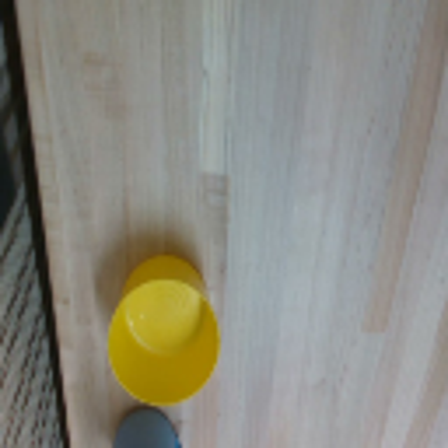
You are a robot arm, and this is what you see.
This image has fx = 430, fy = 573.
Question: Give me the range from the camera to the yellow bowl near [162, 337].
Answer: Roughly 0.482 metres from the viewpoint.

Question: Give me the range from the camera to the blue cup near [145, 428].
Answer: Roughly 0.516 metres from the viewpoint.

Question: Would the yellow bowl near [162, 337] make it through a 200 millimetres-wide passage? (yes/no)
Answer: yes

